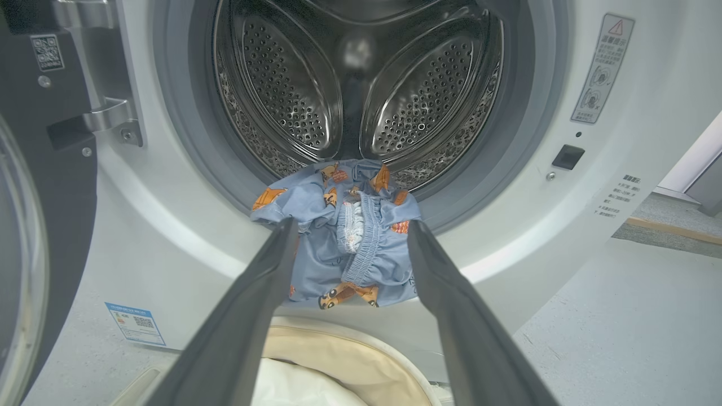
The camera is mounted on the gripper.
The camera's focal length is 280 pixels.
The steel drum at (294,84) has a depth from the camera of 56 cm.
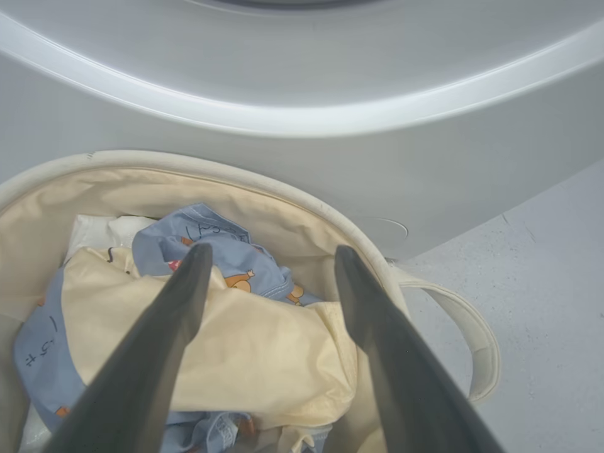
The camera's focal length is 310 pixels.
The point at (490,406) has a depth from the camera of 45 cm.
